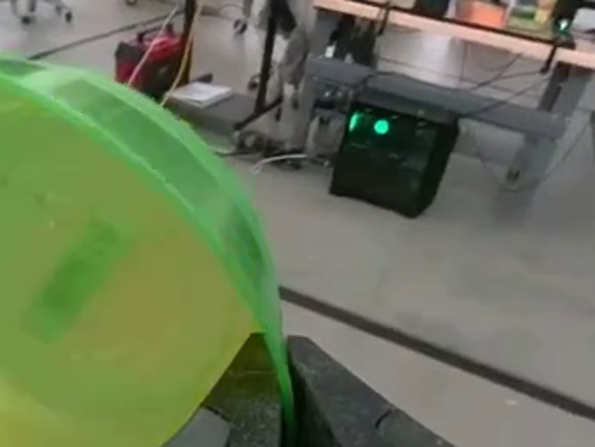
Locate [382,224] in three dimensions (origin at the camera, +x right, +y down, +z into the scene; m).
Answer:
(0.413, 0.010, 2.872)

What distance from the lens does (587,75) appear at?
2853mm

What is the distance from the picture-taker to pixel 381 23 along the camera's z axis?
3039 millimetres

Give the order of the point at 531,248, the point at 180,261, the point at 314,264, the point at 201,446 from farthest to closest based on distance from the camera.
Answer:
the point at 531,248, the point at 314,264, the point at 180,261, the point at 201,446

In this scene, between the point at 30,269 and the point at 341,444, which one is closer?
the point at 341,444

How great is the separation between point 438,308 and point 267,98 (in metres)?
1.969

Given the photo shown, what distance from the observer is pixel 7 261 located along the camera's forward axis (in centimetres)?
14.0

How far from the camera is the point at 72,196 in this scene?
13.5cm

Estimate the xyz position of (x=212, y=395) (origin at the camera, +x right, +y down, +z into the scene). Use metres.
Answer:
(-0.012, 0.024, 0.076)

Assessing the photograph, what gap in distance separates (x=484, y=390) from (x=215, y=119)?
2214 mm

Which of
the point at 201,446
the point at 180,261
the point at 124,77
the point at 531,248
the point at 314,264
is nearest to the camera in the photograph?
the point at 201,446

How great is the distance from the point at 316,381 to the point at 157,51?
367.0cm

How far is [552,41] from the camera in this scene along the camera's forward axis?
9.046 ft

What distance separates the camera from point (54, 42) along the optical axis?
14.231 feet

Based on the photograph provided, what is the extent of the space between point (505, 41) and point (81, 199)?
9.648 ft

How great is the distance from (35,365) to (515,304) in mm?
2550

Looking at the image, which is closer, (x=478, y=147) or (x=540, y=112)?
(x=540, y=112)

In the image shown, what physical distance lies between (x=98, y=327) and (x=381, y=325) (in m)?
2.083

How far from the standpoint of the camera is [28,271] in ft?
0.463

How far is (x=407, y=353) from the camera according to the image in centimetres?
205.3

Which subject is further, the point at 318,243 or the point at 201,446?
the point at 318,243

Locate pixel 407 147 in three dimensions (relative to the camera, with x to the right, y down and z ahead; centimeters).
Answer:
(53.2, -37.0, 291.4)

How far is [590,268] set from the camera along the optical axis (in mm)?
2895
